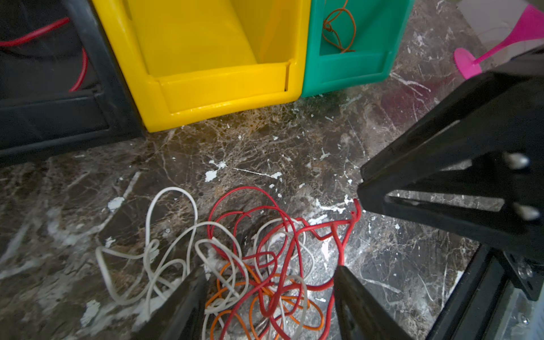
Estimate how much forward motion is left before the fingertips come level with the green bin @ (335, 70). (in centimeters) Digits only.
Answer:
12.7
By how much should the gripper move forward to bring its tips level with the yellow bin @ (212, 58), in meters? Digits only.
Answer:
0.139
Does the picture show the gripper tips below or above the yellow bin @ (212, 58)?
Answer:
below
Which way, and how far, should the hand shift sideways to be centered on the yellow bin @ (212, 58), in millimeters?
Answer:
53 left
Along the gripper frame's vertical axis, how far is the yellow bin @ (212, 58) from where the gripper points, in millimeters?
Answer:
94 up
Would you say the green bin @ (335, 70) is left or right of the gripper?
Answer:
right
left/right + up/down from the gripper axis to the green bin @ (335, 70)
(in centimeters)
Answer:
5.8 right, then 8.5 up
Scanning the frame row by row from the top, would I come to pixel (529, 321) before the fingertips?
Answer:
no
